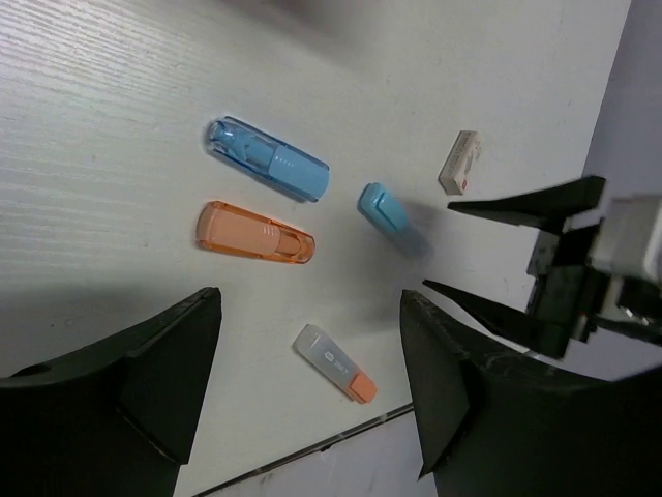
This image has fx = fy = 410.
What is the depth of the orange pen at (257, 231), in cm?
24.0
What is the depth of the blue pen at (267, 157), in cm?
23.0
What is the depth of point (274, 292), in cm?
27.5
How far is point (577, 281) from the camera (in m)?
0.249
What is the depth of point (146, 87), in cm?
18.8
